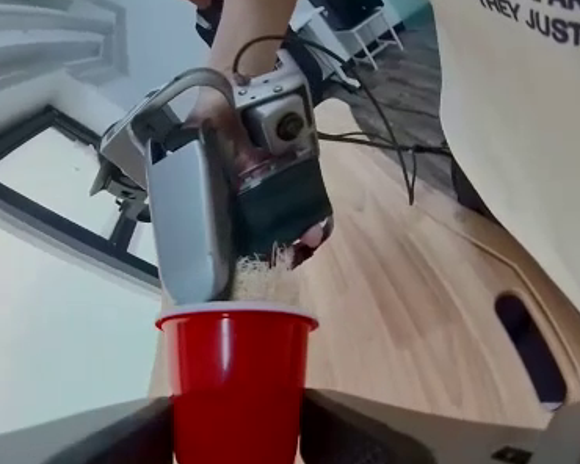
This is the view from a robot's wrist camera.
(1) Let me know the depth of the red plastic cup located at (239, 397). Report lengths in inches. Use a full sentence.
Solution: The red plastic cup located at (239, 397) lies at roughly 3.0 inches from the camera.
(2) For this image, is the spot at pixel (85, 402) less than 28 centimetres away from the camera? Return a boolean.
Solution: false
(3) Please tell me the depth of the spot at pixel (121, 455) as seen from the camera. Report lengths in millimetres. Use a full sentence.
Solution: Looking through the camera, the spot at pixel (121, 455) is about 40 millimetres away.
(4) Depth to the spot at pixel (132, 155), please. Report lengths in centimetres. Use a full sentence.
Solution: The estimated depth of the spot at pixel (132, 155) from the camera is 13.6 centimetres.
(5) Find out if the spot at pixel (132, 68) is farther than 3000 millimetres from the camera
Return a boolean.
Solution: false
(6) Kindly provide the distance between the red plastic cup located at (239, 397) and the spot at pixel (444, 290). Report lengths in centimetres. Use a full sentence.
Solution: From the red plastic cup located at (239, 397) to the spot at pixel (444, 290) it is 24.9 centimetres.
